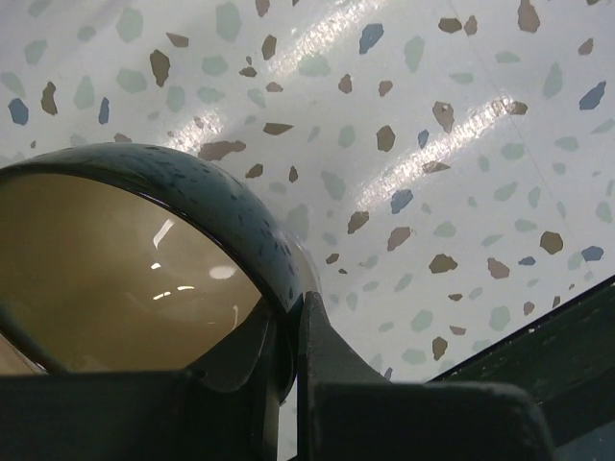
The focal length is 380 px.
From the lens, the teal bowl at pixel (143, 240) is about 16.6 cm away.
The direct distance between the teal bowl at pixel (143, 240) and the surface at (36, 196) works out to 4.8 cm.
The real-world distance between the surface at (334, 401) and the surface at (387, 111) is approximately 22.8 cm.
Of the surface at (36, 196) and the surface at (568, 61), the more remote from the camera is the surface at (568, 61).
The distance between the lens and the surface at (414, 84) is 23.1 cm.
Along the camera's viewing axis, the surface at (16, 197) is 11.7 cm out.
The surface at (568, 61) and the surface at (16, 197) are 29.0 cm apart.
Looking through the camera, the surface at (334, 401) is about 3.2 cm away.
